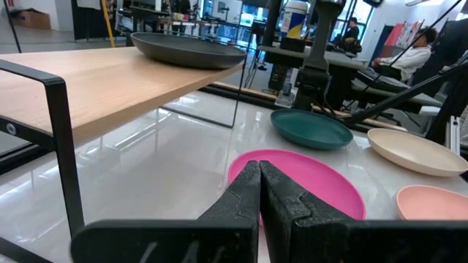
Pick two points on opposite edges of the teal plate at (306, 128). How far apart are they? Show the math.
Actual span ≈ 18.8 cm
Opposite edges: (271, 119), (351, 140)
Span in pixels = √((351 - 271)² + (140 - 119)²) = 83 px
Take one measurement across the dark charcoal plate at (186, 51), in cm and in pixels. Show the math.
Actual span ≈ 16.2 cm
Opposite edges: (134, 43), (243, 59)
Span in pixels = √((243 - 134)² + (59 - 43)²) = 110 px
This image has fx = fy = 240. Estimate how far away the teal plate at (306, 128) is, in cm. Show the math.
Depth = focal length × actual span / span in pixels = 240 × 18.8 / 83 = 54.4 cm
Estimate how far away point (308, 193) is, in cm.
7.1
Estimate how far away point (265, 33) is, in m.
1.057
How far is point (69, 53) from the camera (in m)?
0.322
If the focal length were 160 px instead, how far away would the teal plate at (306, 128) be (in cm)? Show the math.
Depth = focal length × actual span / span in pixels = 160 × 18.8 / 83 = 36.2 cm
